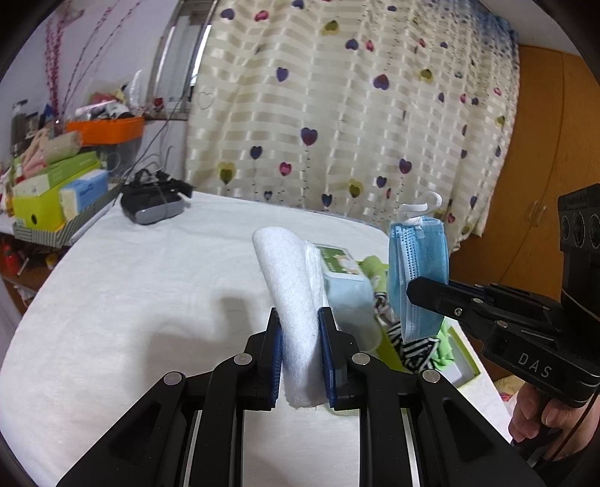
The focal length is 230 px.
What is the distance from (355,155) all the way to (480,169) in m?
0.612

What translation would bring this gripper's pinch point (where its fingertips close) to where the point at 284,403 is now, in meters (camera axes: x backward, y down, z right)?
(-0.074, 0.120, -0.015)

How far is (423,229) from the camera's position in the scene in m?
0.122

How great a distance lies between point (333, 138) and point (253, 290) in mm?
568

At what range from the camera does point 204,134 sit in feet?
1.810

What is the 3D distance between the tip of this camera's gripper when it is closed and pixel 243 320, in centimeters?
17.8

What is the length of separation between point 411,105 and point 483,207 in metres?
0.586

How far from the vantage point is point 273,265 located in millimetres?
119

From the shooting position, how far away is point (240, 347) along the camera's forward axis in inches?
9.85

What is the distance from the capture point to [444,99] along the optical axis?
0.636 m

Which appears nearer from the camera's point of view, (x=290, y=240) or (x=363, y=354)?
(x=363, y=354)

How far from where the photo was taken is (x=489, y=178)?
29.65 inches

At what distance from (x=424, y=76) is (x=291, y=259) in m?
0.981

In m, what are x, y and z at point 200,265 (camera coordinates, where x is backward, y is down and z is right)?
(-0.348, 0.018, -0.159)

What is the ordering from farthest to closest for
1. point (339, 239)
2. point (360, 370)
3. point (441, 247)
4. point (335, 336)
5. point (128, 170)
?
1. point (128, 170)
2. point (339, 239)
3. point (441, 247)
4. point (335, 336)
5. point (360, 370)

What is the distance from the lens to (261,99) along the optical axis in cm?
57.1

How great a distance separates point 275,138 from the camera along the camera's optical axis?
0.668 metres

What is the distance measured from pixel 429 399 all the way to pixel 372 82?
0.865 meters

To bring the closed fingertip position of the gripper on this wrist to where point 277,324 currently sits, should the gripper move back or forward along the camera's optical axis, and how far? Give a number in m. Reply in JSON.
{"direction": "back", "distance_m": 0.030}

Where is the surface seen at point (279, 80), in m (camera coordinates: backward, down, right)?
(-0.554, -0.528, -0.060)

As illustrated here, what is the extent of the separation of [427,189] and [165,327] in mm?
1029

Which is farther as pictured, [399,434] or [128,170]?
[128,170]

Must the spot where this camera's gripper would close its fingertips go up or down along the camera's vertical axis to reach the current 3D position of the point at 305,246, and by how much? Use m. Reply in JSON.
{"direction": "up", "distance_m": 0.039}

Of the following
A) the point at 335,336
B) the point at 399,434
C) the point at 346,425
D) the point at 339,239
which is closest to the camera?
the point at 399,434

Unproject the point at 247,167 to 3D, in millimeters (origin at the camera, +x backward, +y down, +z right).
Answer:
(-681, -274, -165)

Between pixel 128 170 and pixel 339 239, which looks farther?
pixel 128 170

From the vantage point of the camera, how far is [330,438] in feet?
0.583
